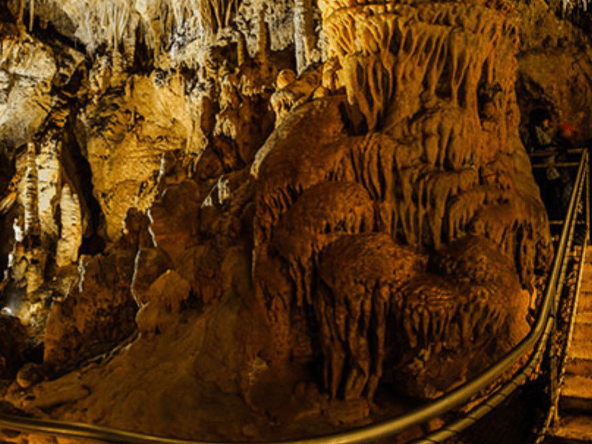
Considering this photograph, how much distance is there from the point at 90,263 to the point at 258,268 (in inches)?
124

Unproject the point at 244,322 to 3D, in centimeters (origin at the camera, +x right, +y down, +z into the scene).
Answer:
(-39, 74, 737)

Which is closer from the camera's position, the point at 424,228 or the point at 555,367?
the point at 555,367

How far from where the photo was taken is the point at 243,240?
795 cm

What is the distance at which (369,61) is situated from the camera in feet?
25.1

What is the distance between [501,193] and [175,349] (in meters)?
2.74

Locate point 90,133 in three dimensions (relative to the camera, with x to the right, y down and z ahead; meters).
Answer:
(-3.43, -1.48, 16.30)

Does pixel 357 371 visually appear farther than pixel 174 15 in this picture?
No

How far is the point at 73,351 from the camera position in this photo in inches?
376

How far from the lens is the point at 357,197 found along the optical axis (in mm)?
7223

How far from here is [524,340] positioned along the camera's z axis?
4.68 metres

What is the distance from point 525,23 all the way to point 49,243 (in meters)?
8.33

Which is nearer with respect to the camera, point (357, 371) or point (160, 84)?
point (357, 371)

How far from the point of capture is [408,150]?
7557 mm

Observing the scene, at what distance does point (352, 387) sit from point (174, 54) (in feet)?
30.7

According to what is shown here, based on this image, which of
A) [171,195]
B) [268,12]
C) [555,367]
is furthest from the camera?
[268,12]

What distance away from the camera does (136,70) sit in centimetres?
1602

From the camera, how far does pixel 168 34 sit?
15478mm

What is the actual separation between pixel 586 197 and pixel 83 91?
28.6 ft

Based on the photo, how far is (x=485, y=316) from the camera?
6929 mm

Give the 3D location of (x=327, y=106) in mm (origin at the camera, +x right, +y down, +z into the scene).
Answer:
(239, -903, 7853)

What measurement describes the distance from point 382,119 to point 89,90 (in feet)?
31.7

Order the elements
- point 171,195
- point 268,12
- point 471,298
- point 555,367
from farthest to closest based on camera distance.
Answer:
1. point 268,12
2. point 171,195
3. point 471,298
4. point 555,367
